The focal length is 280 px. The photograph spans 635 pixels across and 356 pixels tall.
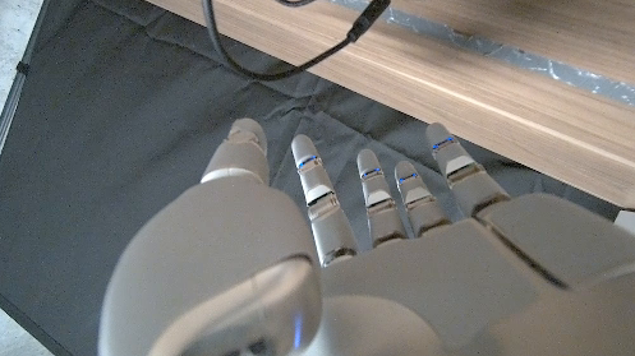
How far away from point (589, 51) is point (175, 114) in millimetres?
653

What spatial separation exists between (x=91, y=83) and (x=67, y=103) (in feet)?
0.301

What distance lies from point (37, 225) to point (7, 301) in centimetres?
23.4

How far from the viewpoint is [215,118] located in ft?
1.909

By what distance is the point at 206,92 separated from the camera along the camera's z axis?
587 mm

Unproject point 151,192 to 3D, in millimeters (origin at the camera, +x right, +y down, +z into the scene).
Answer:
(-356, 28, 648)

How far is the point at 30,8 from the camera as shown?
0.793 meters

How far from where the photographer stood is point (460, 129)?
354 mm

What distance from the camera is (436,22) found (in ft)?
0.519

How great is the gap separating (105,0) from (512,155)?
88.5 centimetres

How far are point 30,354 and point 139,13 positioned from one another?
136.6 centimetres

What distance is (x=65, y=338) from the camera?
764 millimetres

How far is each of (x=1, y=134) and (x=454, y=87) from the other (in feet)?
3.699

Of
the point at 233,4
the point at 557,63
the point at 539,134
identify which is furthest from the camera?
the point at 233,4

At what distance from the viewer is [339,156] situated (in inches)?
19.55

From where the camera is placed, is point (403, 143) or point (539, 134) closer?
point (539, 134)

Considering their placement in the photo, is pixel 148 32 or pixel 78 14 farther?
pixel 78 14

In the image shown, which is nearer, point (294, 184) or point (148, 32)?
point (294, 184)

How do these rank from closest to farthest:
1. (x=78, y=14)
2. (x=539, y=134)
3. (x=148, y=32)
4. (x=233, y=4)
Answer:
1. (x=539, y=134)
2. (x=233, y=4)
3. (x=148, y=32)
4. (x=78, y=14)

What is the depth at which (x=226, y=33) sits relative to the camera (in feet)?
1.724

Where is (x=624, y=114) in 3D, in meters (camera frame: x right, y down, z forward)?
(0.175, -0.033, 0.148)

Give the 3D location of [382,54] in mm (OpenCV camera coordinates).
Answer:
(58, -100, 245)

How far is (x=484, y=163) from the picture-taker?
419 millimetres
